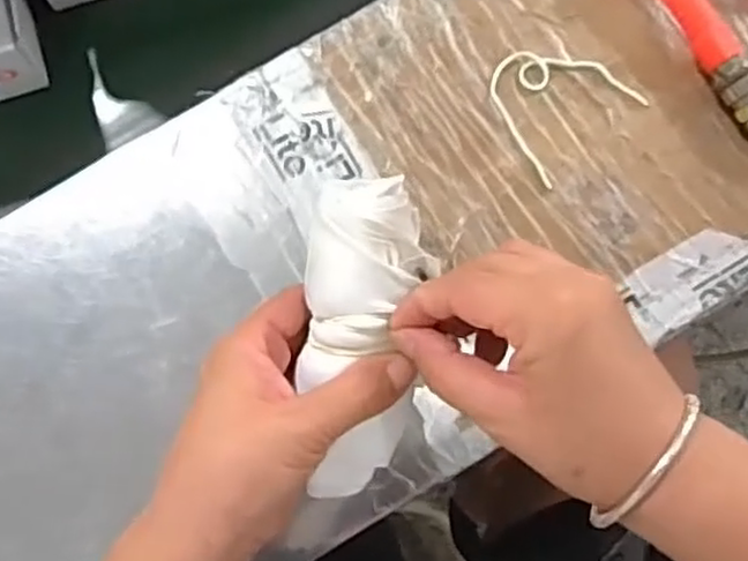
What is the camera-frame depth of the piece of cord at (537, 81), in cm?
47.1
